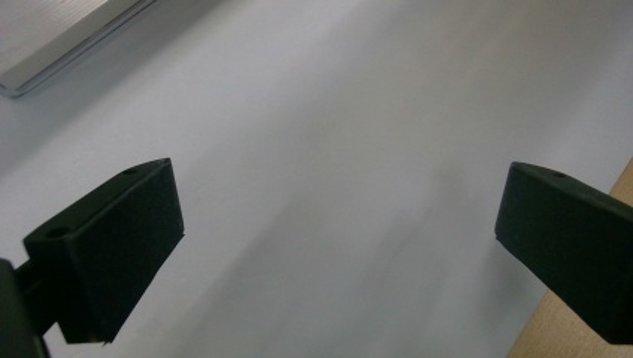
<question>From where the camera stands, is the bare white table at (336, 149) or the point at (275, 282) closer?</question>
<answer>The point at (275, 282)</answer>
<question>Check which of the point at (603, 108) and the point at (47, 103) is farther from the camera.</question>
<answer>The point at (47, 103)</answer>
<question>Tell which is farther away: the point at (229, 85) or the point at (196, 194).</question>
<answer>The point at (229, 85)</answer>
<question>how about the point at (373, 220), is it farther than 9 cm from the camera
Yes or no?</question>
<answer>Yes</answer>
